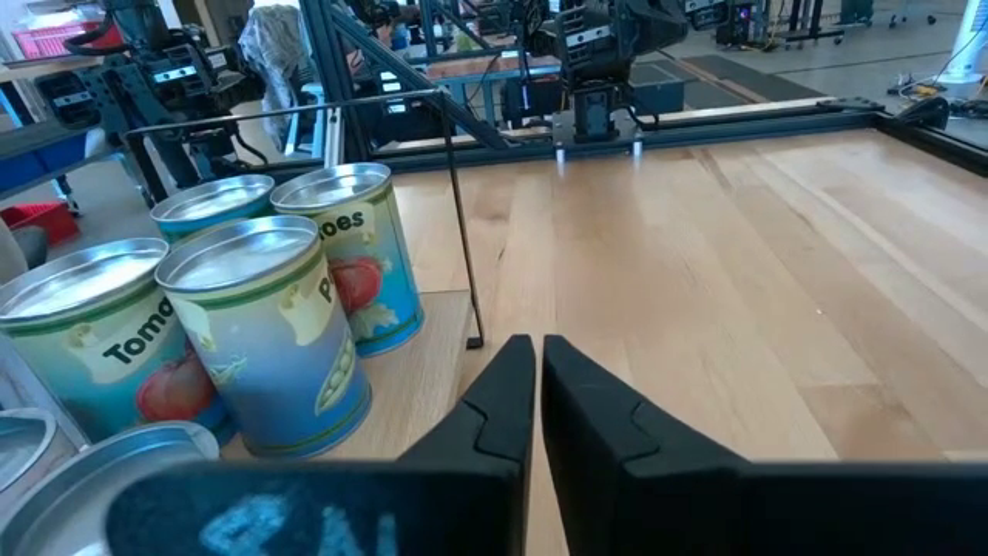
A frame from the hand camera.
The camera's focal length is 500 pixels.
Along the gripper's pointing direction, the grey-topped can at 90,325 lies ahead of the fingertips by 3.1 in.
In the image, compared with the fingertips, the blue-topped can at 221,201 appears higher.
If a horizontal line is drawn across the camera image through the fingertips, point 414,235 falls above it.
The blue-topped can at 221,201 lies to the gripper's left.
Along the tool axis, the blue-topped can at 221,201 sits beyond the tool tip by 7.0 in.
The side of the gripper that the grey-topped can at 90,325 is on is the left.
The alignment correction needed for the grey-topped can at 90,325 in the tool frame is 6.7 in to the left and 1.2 in down.
